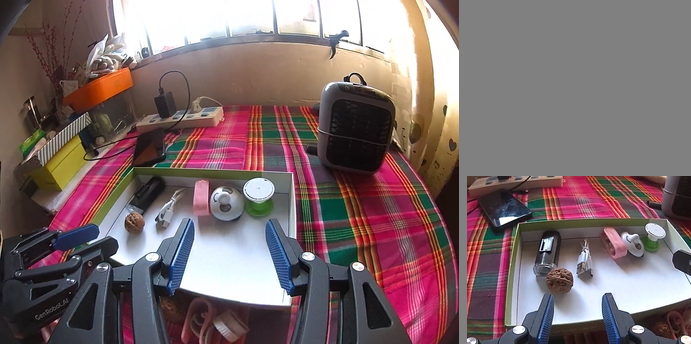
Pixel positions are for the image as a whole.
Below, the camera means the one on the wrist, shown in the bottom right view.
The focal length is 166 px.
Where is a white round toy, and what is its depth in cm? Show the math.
Pixel: (634, 244)
Edges: (628, 232), (640, 257)
Size in the image = sqrt((640 - 628)^2 + (257 - 232)^2) = 28 px
Actual size ≈ 4.0 cm
Depth = focal length * actual size / size in the image = 166 * 4.0 / 28 = 23.7 cm
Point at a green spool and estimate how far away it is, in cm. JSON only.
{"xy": [652, 240], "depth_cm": 23.7}
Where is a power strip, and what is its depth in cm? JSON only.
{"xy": [516, 181], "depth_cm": 36.4}
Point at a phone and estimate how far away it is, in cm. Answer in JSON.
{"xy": [504, 209], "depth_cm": 29.3}
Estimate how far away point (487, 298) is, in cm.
17.5
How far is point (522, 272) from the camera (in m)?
0.20
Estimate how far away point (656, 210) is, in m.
0.34
